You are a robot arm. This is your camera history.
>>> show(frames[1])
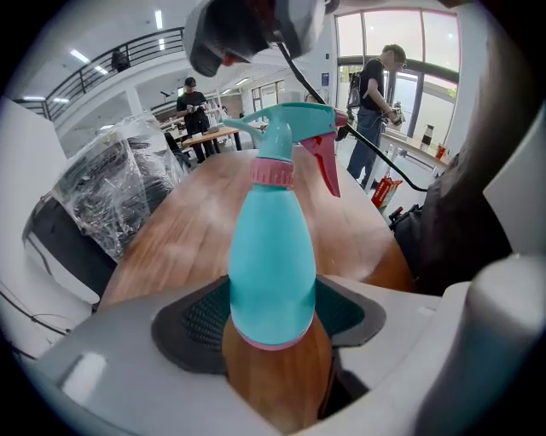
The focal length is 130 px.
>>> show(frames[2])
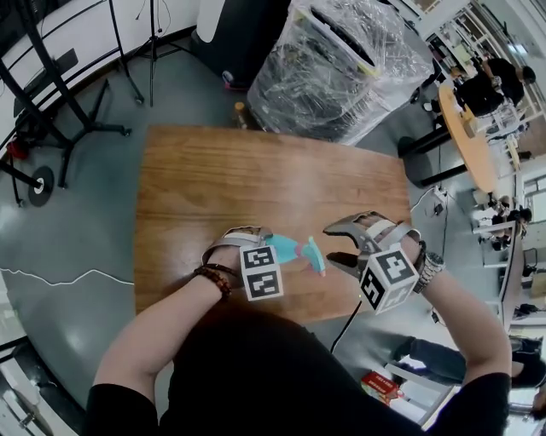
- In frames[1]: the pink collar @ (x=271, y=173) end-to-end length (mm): 26
